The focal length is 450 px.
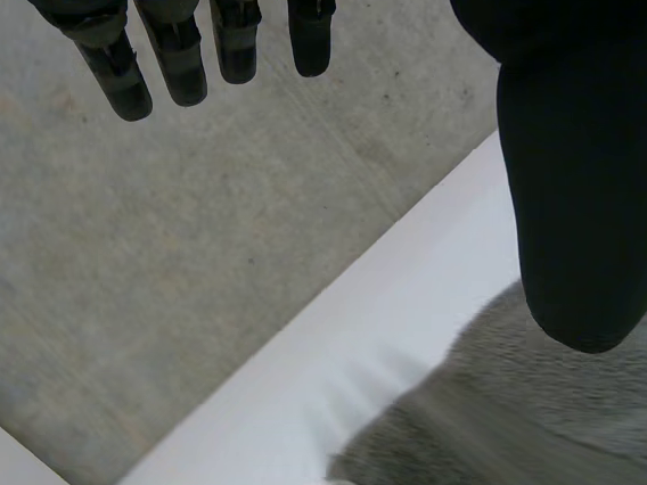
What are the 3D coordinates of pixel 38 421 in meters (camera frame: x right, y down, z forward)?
(-0.362, 0.228, 0.563)

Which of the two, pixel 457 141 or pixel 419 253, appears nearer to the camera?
pixel 419 253

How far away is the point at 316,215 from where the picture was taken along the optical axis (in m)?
0.65

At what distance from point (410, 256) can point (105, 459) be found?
478 millimetres

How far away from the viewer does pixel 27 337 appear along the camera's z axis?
0.56 meters

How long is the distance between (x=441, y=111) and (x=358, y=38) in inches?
6.60

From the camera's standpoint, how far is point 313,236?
64.7cm

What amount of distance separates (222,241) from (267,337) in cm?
14.9

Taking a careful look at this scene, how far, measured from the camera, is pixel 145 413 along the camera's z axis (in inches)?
23.48

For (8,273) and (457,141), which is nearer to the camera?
(8,273)

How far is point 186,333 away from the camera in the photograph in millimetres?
605

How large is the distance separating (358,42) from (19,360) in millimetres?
623

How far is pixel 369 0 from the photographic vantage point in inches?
25.77

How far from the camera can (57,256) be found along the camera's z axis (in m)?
0.56

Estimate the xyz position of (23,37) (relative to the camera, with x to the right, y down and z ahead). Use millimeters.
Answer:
(-365, -250, 542)

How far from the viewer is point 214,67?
60.1cm

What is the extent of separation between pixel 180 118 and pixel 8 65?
20.5 cm

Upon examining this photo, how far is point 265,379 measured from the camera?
0.53 meters

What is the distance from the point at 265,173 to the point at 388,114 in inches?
8.17

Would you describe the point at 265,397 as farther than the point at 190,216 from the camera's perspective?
No

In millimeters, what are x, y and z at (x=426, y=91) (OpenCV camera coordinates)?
(158, -232, 684)
